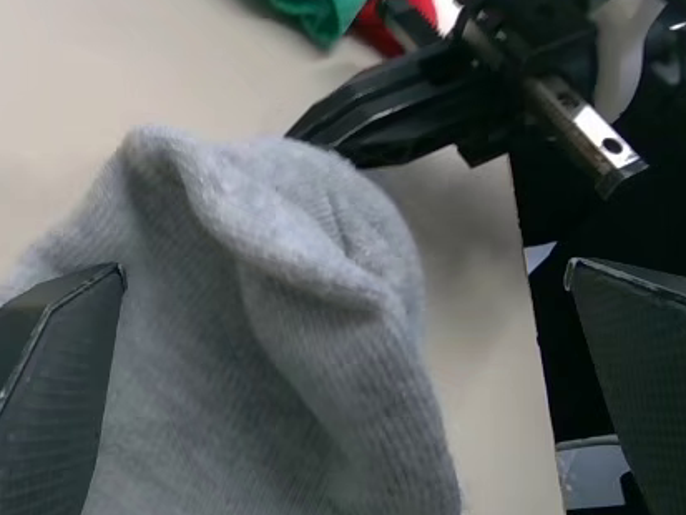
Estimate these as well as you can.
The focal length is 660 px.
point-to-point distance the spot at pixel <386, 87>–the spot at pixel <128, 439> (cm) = 15.5
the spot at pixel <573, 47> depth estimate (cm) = 21.2
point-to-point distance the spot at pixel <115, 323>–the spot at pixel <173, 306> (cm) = 1.2
